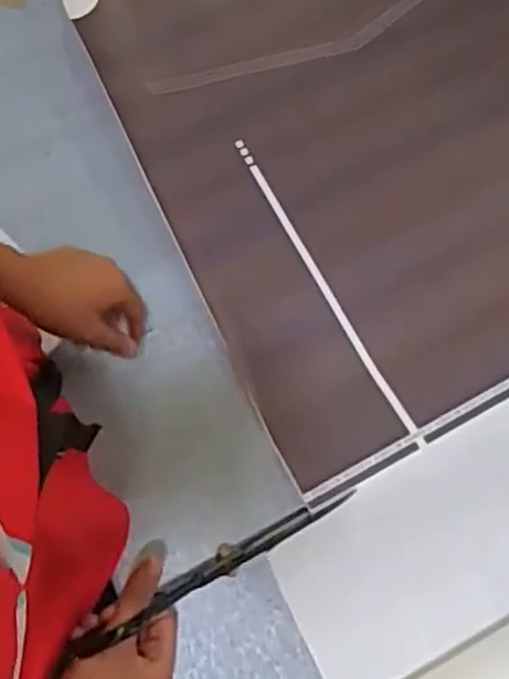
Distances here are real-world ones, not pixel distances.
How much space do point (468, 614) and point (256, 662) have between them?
17.2cm

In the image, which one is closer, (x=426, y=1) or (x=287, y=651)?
(x=287, y=651)

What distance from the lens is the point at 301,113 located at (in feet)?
2.381

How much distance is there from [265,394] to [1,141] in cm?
35.6

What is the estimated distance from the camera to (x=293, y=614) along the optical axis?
654 mm

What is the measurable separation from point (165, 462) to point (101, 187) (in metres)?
0.259

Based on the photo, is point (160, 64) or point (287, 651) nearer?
point (287, 651)

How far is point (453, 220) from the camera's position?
718mm

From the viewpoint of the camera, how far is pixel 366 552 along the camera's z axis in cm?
66.8

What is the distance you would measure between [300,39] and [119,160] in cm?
24.0

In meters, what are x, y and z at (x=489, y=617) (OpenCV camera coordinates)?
(0.180, 0.205, 0.669)

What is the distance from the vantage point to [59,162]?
69.7 cm

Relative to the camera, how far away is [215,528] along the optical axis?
0.663m

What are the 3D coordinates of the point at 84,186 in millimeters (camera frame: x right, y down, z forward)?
(-168, -151, 695)

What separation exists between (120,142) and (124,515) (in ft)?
1.108

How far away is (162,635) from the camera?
0.612 meters

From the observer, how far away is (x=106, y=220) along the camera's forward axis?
2.255 feet

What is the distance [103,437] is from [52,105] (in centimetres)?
32.6

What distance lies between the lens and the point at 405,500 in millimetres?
674

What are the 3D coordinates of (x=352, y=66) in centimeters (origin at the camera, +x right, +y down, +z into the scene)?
(10.4, -28.5, 73.4)
